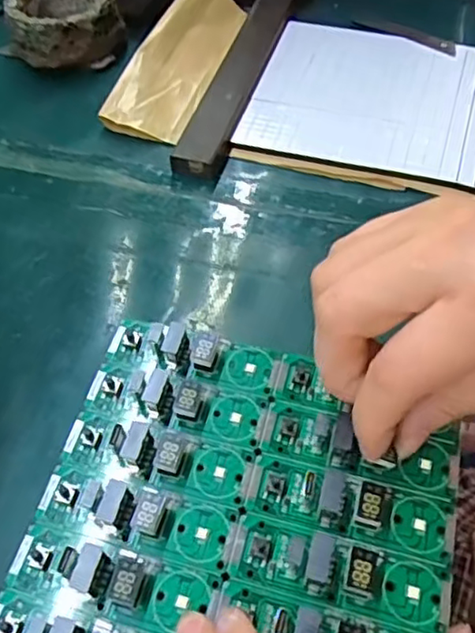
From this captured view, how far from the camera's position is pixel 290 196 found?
0.41m

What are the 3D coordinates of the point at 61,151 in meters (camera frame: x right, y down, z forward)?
(-0.124, -0.116, 0.439)

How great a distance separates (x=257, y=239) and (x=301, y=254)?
0.098 feet

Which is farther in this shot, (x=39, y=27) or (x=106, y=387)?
(x=39, y=27)

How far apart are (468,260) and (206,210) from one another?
0.25m

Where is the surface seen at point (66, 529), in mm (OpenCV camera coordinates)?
(-58, 72, 215)

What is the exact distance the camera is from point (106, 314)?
364mm

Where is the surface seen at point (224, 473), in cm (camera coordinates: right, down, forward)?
(-0.5, 5.5, 22.4)

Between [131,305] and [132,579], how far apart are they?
187 millimetres

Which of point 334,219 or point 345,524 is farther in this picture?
point 334,219

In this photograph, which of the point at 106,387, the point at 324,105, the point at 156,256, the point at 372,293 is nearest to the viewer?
the point at 372,293

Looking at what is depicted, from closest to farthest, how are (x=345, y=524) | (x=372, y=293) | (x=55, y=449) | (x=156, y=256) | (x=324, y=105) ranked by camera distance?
1. (x=372, y=293)
2. (x=345, y=524)
3. (x=55, y=449)
4. (x=156, y=256)
5. (x=324, y=105)

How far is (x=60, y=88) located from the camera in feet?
1.57

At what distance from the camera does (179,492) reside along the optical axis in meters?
0.22

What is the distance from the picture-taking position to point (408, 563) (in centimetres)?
20.7

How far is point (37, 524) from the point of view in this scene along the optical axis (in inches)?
8.52

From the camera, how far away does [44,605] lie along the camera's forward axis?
0.20 meters

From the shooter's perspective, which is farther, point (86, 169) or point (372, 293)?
point (86, 169)

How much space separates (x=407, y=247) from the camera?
192mm

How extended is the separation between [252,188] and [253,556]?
26.3cm

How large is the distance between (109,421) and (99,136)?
273 millimetres

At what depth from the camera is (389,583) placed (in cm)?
20.4

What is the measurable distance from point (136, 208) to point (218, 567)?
0.845ft
